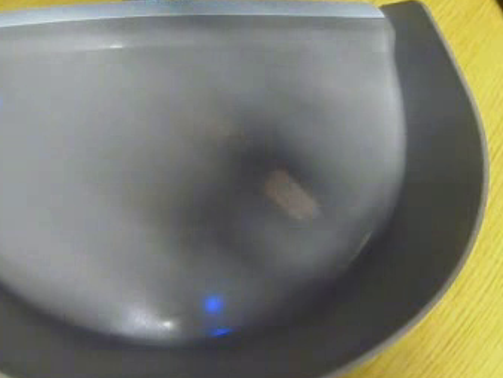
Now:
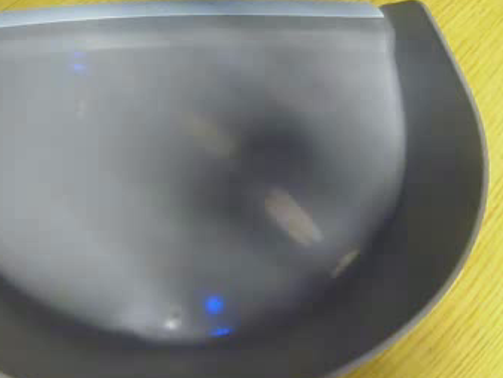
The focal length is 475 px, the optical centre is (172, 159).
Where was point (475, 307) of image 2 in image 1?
[460, 284]
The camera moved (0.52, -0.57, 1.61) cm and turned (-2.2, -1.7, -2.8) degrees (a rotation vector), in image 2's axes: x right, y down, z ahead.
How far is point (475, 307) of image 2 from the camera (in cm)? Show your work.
Same point in image 1: (460, 284)
Lens distortion: too large to triangulate
Depth ≈ 14.7 cm
